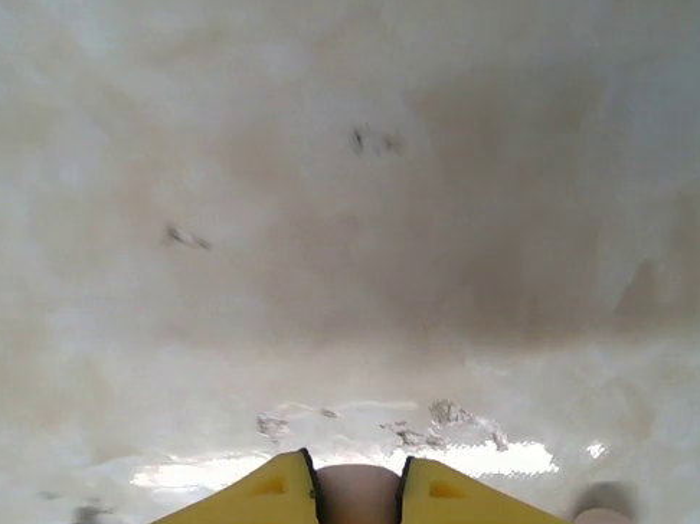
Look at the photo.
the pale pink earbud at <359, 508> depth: 3.4 inches
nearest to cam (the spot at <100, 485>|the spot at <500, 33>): the spot at <500, 33>
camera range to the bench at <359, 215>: 5.5 inches
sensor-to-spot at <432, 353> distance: 5.6 inches
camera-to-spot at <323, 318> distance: 5.7 inches
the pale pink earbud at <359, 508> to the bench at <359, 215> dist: 2.9 inches
